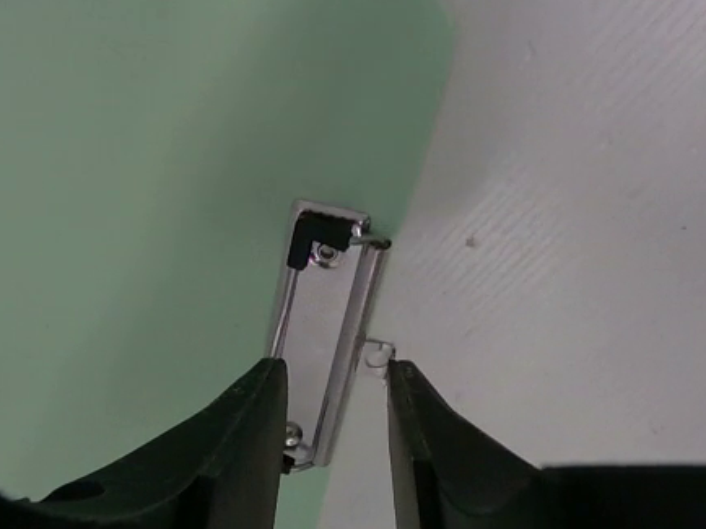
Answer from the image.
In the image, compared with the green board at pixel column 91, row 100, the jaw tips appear lower.
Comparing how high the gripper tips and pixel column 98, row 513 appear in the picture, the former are higher.
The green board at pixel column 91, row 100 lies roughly 9.7 cm from the fingertips.
